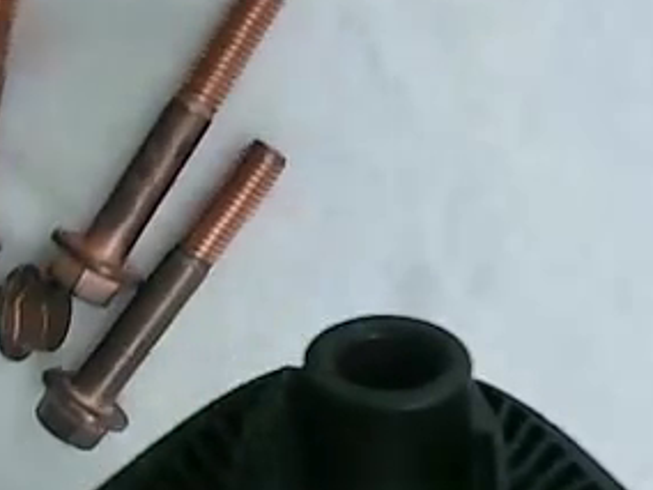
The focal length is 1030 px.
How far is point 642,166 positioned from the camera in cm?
21.4

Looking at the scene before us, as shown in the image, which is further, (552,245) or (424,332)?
(552,245)

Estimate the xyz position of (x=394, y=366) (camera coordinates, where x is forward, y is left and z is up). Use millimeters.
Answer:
(138, -9, -16)

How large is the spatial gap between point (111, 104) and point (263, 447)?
121 millimetres

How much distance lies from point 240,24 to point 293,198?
38 millimetres

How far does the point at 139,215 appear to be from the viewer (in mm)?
213

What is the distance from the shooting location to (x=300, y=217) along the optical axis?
0.726 ft

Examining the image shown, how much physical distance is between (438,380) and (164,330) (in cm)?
10.6

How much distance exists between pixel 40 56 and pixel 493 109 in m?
0.094

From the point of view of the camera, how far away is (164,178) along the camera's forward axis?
21.3 cm

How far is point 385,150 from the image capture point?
0.218 metres

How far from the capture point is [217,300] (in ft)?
0.738

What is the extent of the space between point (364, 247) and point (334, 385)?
0.099 meters

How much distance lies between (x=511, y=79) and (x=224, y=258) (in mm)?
72

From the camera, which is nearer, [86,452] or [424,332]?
[424,332]

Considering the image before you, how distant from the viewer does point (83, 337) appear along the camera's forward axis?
228 mm

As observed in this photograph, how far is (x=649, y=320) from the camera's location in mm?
218

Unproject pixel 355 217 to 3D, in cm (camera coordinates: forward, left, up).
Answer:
(22.0, -0.6, 0.6)

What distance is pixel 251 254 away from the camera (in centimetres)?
22.3

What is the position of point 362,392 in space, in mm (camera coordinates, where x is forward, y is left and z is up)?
(122, -4, -17)
